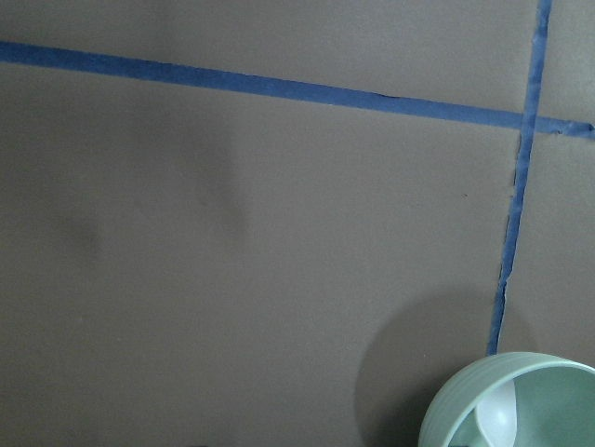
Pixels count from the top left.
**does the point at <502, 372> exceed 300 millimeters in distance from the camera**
No

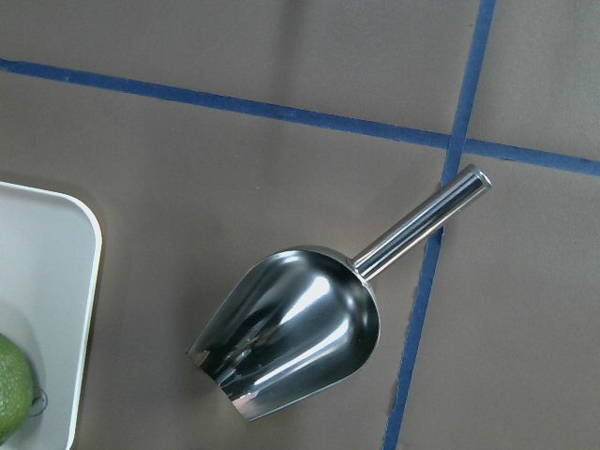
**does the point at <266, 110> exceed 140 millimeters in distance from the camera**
Yes

